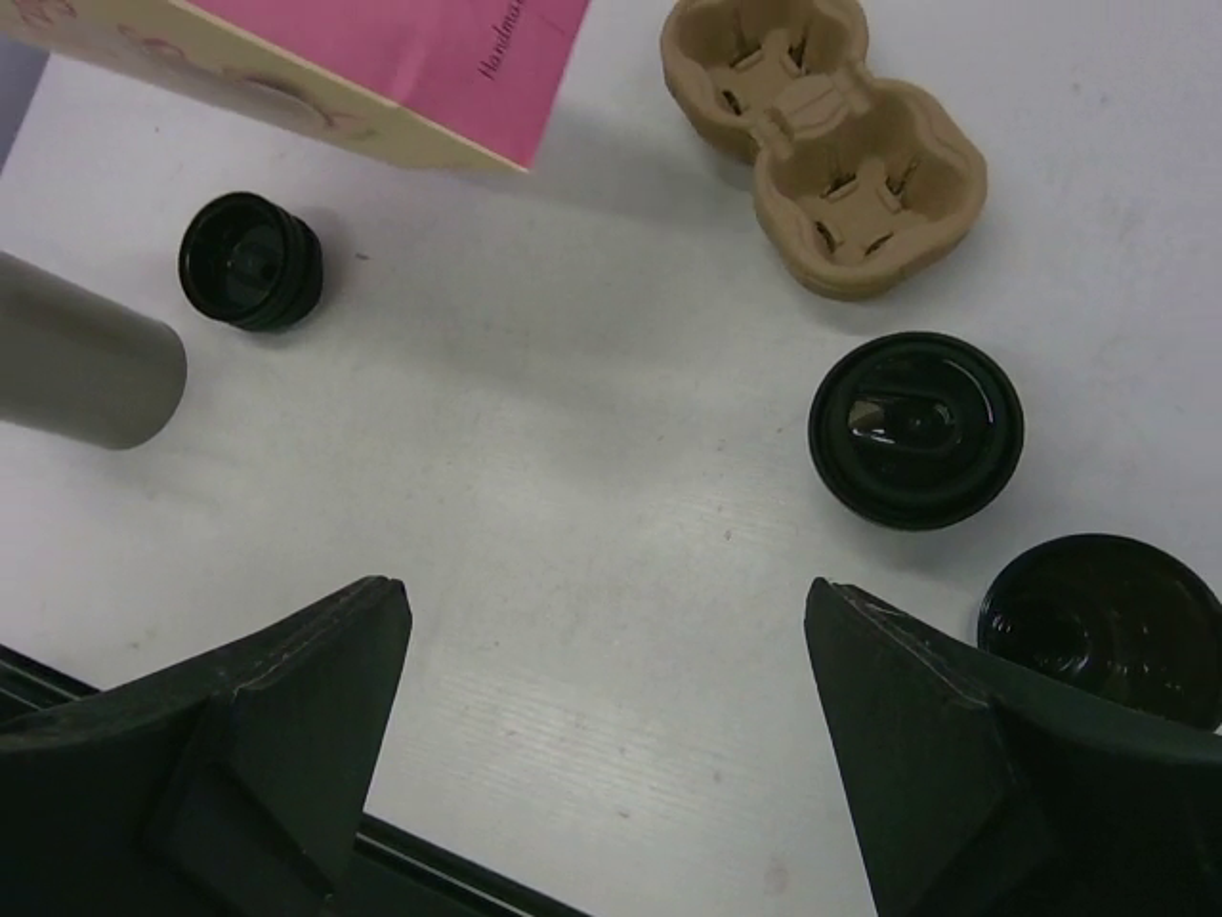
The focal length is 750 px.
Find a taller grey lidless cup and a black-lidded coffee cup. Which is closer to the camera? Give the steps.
Taller grey lidless cup: at (77, 354), depth ≈ 47.7 cm
Black-lidded coffee cup: at (915, 428), depth ≈ 31.6 cm
Comparison: 31.6 < 47.7
Closer to the camera: black-lidded coffee cup
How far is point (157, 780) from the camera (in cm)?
6.7
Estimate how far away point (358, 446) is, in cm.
50.5
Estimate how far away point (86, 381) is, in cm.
48.8
